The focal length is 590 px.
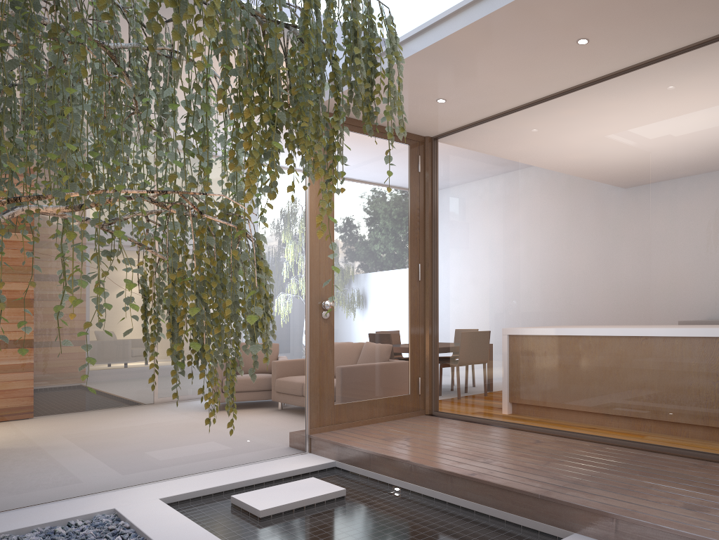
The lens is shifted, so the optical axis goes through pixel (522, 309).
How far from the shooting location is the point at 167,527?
9.48 feet

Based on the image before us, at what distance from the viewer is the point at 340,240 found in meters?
4.65

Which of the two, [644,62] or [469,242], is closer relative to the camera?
[644,62]

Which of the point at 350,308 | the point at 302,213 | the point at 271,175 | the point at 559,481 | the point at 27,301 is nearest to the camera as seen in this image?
the point at 271,175

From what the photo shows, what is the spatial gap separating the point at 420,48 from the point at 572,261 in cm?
169

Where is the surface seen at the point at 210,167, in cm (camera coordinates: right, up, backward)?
(-95, 43, -177)

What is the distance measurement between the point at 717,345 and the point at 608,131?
5.28 feet

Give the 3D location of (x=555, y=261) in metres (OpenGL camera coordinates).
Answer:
(0.21, 0.35, -4.28)

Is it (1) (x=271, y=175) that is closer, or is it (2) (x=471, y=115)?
(1) (x=271, y=175)

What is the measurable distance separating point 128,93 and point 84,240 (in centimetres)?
286

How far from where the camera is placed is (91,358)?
6.25 feet

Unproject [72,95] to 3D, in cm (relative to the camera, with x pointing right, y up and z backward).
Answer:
(-163, 76, -211)

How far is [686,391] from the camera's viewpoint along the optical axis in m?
3.56

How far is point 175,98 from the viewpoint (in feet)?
5.89

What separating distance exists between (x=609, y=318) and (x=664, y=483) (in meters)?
1.28

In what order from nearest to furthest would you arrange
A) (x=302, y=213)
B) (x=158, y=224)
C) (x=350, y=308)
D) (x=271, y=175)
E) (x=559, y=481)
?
(x=271, y=175), (x=158, y=224), (x=559, y=481), (x=302, y=213), (x=350, y=308)

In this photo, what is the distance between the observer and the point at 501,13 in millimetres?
3131

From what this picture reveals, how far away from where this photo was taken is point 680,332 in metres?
3.59

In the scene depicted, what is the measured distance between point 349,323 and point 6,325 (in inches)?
81.0

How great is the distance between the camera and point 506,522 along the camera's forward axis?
3.00m

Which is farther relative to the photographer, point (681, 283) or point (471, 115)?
point (471, 115)

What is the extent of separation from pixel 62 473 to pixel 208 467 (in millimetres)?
786

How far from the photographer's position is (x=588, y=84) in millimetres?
4073
